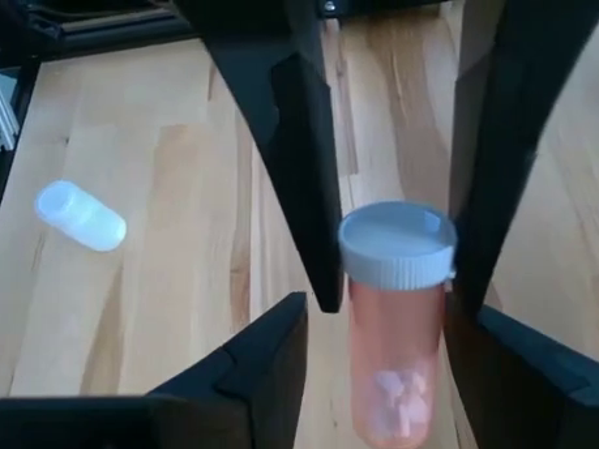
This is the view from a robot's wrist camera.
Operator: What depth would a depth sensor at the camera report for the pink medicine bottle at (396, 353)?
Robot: About 4 inches
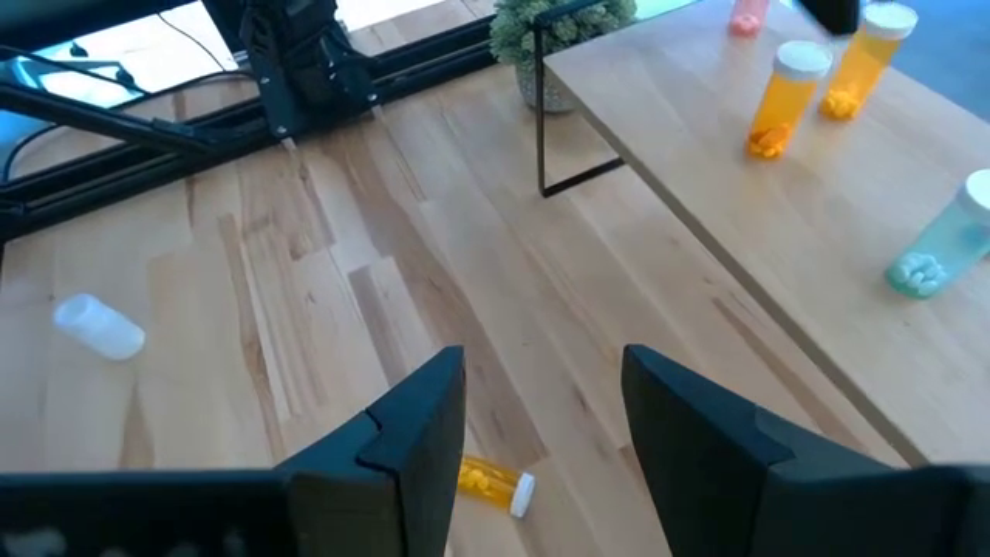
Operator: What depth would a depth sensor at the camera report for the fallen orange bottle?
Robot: About 13 inches
